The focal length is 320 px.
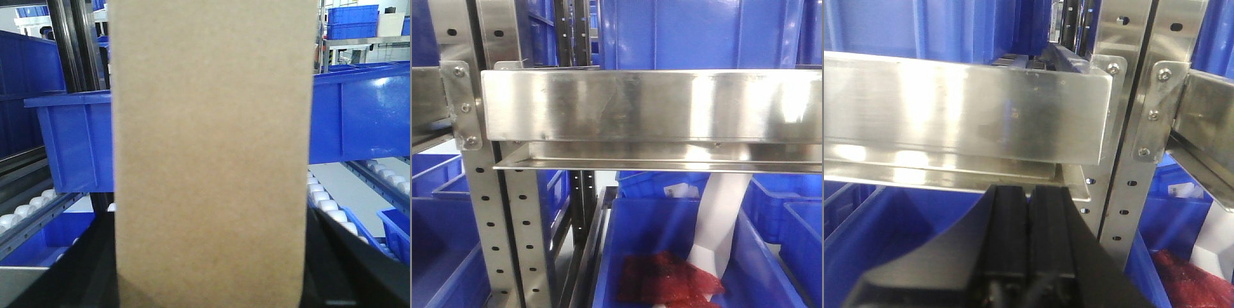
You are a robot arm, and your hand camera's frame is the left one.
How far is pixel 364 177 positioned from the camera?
0.707 meters

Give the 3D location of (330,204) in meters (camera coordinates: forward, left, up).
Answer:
(0.564, -0.222, -0.108)

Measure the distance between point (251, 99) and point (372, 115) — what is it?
0.608m

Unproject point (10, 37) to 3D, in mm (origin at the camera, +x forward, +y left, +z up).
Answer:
(862, 524, 286)

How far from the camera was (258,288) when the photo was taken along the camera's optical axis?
0.081 meters

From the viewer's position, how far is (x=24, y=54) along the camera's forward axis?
35.81 inches

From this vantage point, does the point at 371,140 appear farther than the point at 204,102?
Yes

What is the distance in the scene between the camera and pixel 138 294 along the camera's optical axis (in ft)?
0.273

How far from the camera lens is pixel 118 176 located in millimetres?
79

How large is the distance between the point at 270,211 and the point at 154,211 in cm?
2.9

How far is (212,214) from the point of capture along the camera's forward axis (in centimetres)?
7.8

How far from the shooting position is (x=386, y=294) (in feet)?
0.203

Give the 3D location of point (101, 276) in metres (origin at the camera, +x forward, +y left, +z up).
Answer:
(0.075, 0.024, -0.031)

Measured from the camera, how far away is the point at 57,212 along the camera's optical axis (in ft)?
1.980

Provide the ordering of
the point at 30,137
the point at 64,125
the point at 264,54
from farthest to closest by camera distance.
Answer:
the point at 30,137 > the point at 64,125 > the point at 264,54

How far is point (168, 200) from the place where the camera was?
78 mm

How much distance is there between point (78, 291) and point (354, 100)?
2.017 ft

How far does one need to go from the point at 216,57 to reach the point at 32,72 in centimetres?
101.6

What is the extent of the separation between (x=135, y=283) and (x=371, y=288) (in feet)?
0.181

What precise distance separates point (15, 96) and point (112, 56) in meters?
0.924

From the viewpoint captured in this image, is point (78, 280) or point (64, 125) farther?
point (64, 125)

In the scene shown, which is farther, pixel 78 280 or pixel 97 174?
pixel 97 174

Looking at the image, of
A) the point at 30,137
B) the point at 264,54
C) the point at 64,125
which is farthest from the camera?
the point at 30,137
